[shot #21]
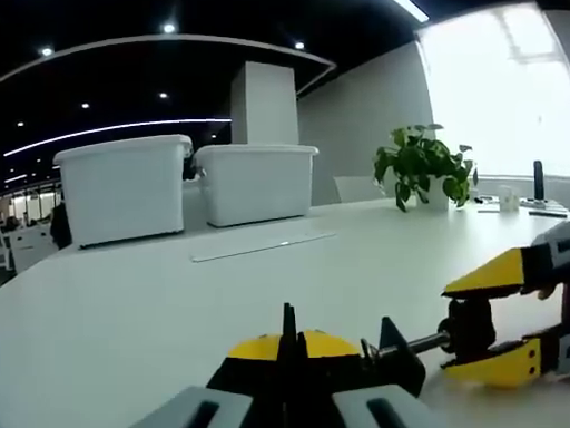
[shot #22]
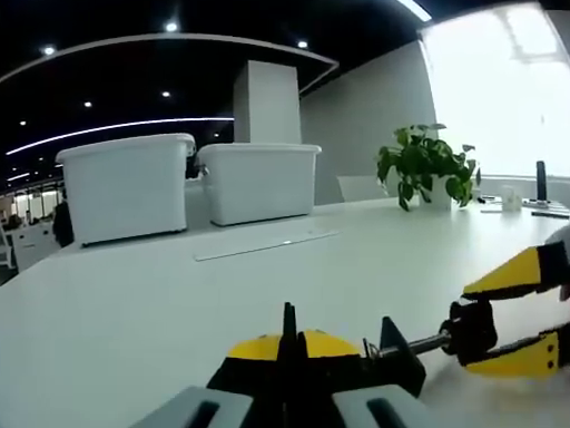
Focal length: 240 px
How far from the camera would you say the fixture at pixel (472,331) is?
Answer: 76 millimeters
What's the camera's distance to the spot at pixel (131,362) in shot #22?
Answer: 112 millimeters
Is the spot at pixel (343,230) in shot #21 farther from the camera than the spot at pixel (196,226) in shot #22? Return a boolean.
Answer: false
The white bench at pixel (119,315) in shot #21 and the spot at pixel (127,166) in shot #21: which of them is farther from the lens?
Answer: the spot at pixel (127,166) in shot #21
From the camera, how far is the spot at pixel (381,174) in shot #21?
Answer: 788 millimeters
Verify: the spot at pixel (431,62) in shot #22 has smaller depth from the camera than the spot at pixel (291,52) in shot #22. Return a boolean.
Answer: true
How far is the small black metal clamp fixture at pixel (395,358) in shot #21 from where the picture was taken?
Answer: 81 millimeters
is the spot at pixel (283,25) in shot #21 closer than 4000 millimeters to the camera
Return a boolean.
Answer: true
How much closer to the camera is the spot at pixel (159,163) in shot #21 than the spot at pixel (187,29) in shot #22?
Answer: 1408 millimeters
